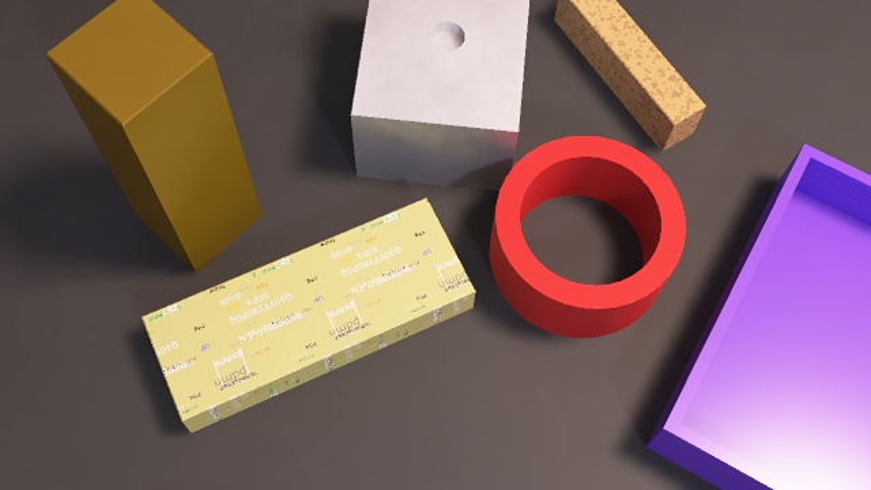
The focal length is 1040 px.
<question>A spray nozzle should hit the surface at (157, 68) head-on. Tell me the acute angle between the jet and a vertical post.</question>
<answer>~0°</answer>
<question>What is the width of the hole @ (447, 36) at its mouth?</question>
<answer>~19mm</answer>
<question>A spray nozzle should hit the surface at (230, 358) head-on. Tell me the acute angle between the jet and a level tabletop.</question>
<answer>~90°</answer>
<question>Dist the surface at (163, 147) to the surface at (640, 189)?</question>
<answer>~258mm</answer>
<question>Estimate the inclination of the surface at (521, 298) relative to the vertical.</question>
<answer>~0°</answer>
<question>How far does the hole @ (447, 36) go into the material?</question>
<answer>~9mm</answer>
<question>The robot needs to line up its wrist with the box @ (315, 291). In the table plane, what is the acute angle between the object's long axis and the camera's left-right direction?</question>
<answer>~25°</answer>
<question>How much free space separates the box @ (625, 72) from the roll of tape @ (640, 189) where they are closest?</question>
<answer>~36mm</answer>
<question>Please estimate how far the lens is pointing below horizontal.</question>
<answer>~66°</answer>
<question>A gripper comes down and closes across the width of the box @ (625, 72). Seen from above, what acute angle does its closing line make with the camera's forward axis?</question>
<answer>~57°</answer>
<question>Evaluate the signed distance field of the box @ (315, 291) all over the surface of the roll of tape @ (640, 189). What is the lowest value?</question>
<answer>~19mm</answer>
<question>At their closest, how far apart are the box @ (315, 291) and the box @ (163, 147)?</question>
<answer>~23mm</answer>
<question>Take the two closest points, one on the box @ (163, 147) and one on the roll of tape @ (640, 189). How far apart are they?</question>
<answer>~133mm</answer>
